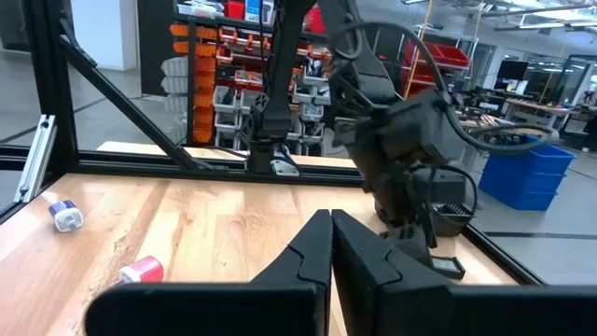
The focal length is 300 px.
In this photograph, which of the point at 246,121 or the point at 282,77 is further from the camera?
the point at 246,121

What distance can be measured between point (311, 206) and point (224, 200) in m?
0.164

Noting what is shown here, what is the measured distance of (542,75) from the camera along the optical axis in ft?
14.950

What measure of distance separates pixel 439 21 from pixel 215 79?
4.192m

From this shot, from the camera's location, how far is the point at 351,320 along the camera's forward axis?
77 mm

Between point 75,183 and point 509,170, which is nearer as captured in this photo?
point 75,183

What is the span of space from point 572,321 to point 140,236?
0.471 metres

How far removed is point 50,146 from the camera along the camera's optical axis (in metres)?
0.507

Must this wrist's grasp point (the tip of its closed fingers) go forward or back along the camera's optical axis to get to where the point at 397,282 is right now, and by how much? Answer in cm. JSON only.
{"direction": "back", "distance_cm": 5.2}

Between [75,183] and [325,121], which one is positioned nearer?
[75,183]

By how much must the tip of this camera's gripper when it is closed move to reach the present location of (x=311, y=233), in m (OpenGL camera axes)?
(-0.008, 0.001, 0.027)

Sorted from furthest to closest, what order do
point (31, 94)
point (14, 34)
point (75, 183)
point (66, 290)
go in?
point (14, 34), point (31, 94), point (75, 183), point (66, 290)

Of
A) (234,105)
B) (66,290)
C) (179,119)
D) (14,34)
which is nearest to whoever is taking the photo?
(66,290)

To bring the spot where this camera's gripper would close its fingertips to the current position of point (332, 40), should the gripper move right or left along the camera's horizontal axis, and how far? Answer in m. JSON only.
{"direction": "right", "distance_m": 0.032}

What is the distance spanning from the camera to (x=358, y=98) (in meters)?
0.351

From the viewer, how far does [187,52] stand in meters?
2.375

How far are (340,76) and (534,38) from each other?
593.2cm

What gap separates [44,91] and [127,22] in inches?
212.40

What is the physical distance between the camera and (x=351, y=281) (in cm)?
7.6

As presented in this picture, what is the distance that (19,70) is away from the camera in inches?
179.41

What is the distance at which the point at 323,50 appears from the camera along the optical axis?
2119 mm

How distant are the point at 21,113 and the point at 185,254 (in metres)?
3.855

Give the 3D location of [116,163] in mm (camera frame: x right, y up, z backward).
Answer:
(-359, 11, -582)

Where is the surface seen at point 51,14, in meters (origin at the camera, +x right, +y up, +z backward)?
(-0.382, 0.238, -0.457)

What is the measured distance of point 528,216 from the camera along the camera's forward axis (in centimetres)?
275.5

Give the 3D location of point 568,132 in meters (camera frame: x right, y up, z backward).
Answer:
(4.521, 0.626, -4.997)

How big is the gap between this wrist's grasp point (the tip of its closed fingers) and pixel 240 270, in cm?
31.7
